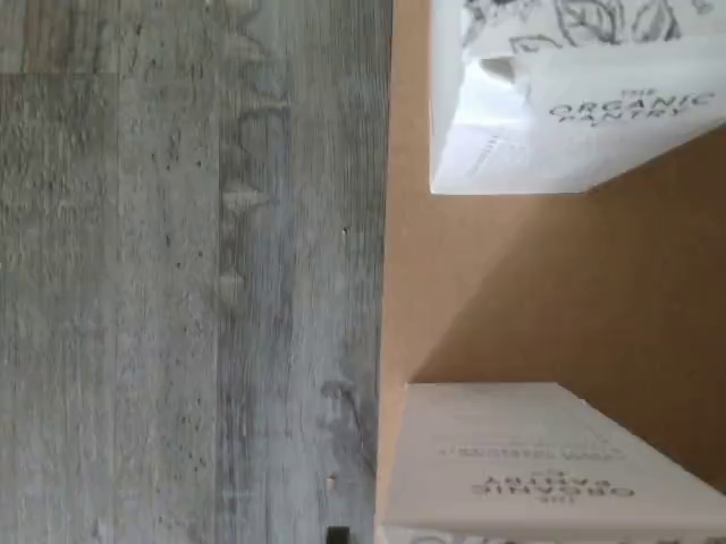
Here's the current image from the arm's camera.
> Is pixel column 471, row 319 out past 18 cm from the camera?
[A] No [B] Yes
B
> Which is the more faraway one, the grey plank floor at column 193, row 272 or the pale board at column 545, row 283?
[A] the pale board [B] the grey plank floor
B
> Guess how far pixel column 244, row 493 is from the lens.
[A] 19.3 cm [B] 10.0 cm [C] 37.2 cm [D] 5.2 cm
C
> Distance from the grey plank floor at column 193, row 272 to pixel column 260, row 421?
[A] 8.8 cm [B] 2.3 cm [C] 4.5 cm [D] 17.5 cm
A
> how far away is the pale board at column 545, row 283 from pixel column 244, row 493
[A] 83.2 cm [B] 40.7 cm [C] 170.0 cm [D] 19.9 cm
D
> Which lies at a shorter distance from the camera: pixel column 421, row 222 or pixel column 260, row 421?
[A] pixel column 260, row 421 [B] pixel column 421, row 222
B
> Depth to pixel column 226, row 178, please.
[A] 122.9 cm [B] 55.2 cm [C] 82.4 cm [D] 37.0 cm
D
